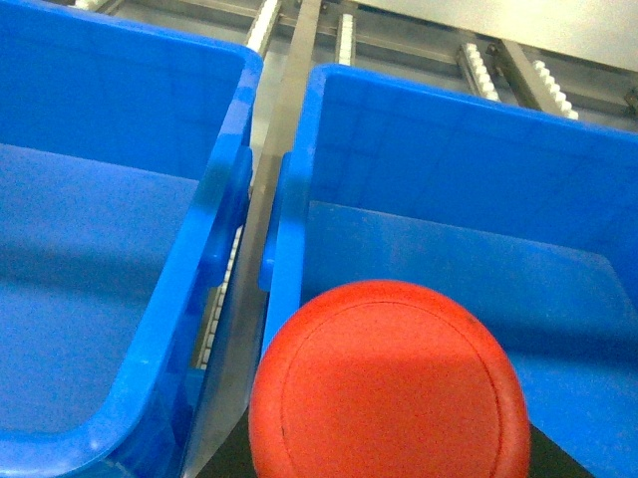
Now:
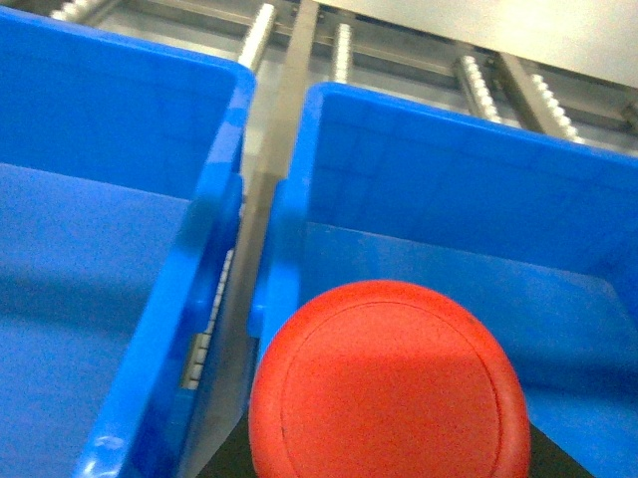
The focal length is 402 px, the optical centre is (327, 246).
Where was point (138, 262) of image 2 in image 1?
[153, 237]
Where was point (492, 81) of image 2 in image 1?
[494, 67]
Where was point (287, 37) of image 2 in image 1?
[291, 28]
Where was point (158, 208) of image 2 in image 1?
[171, 188]
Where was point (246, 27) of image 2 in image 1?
[251, 19]
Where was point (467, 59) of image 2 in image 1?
[469, 46]
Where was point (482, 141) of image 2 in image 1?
[478, 118]
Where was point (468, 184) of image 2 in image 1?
[465, 161]
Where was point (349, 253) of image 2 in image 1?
[353, 229]
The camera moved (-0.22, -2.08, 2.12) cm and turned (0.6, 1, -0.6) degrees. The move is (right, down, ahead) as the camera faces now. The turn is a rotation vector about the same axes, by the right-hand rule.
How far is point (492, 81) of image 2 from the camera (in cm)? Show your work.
Same point in image 1: (494, 67)
Lens distortion: small
With the camera's turn undone = (494, 67) rotated by (-0.6, -1, 0.6) degrees = (487, 75)
Parallax in y = 75 - 81 = -6 px, too small to triangulate
Depth ≈ 90.0 cm
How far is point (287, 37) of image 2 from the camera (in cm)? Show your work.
Same point in image 1: (291, 28)
Lens distortion: small
With the camera's turn undone = (291, 28) rotated by (-0.6, -1, 0.6) degrees = (286, 33)
Parallax in y = 33 - 37 = -4 px, too small to triangulate
Depth ≈ 86.2 cm
